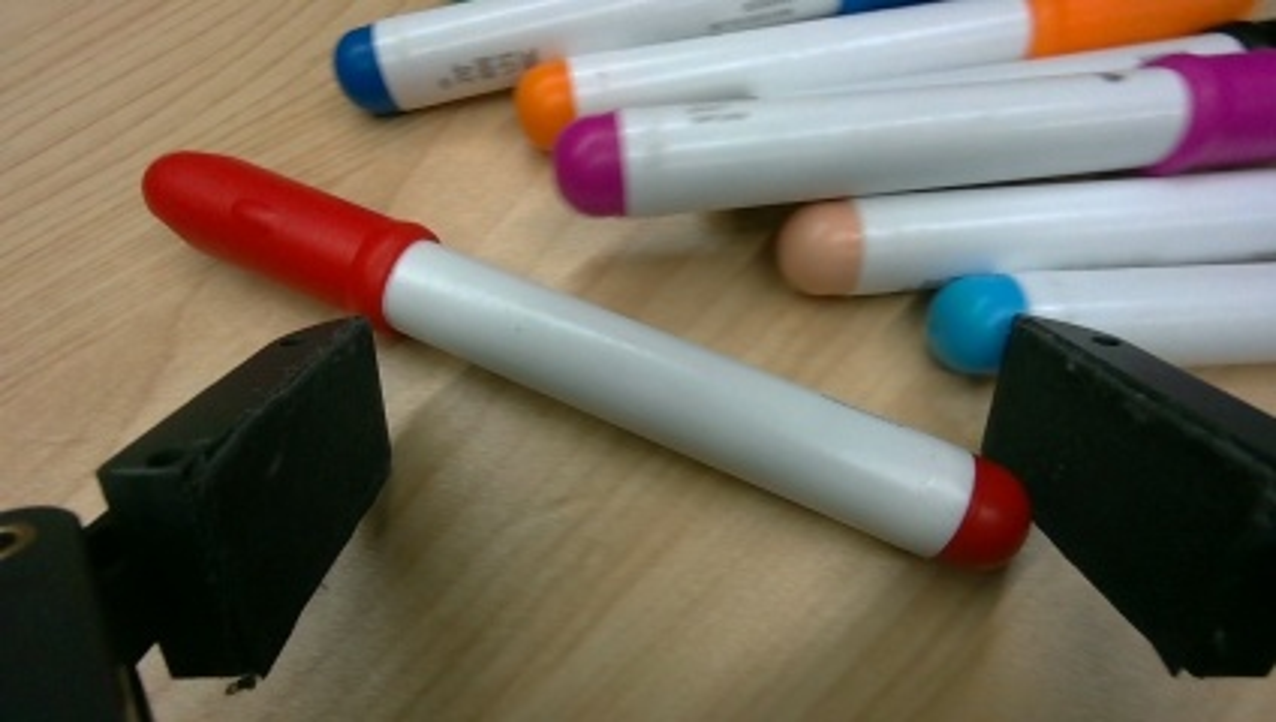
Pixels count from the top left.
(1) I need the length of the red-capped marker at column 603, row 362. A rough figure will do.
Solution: about 13 cm
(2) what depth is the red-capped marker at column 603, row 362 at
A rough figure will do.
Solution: about 9 cm
